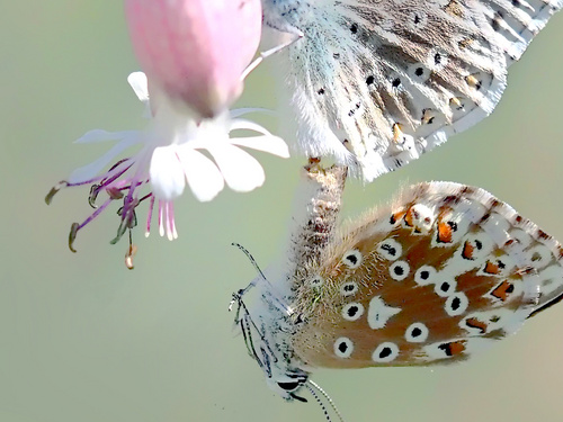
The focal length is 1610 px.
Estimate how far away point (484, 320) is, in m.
0.110
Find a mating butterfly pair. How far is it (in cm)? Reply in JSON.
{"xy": [375, 118], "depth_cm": 11.0}
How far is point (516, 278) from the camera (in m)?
0.108
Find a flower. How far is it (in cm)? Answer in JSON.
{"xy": [168, 163], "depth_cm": 9.5}
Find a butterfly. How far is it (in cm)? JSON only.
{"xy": [399, 27], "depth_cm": 10.9}
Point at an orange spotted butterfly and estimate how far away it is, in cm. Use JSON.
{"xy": [396, 284], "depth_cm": 11.1}
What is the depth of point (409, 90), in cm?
11.0
